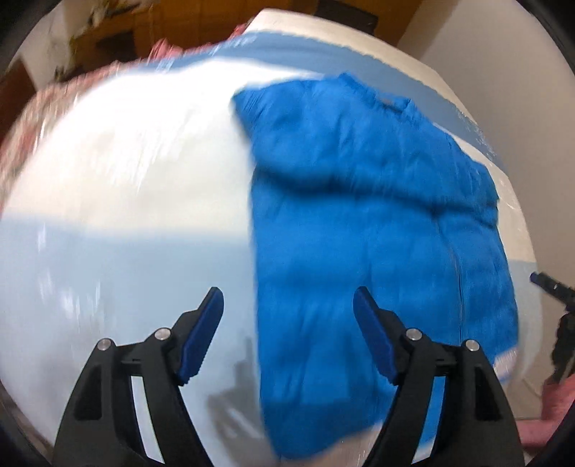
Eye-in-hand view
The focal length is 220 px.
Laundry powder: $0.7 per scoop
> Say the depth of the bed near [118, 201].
Roughly 182 mm
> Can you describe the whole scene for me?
A wide-angle camera looks out over a large surface covered with white and blue-grey fabric. A blue cloth item, folded over at its far end, is spread out on it. Two dark gripper fingers reach in from the near edge.
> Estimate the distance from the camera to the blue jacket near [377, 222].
Roughly 208 mm
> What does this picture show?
It shows a gripper held over blue cloth lying on a surface covered in pale fabric.
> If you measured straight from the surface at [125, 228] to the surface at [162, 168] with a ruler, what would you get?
Roughly 77 mm
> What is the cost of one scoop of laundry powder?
$0.7 per scoop
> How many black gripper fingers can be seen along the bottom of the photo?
There are two black gripper fingers.
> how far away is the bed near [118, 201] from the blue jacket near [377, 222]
Roughly 272 mm
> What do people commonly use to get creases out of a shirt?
An iron
